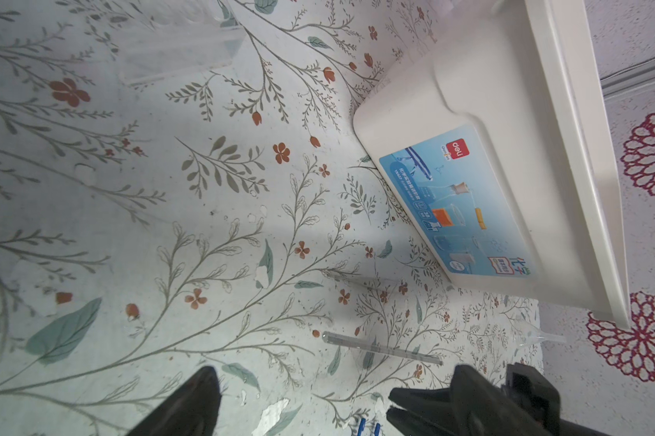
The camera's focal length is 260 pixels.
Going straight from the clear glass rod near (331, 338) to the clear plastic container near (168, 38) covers ten inches.
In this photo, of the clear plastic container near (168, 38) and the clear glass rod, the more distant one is the clear glass rod.
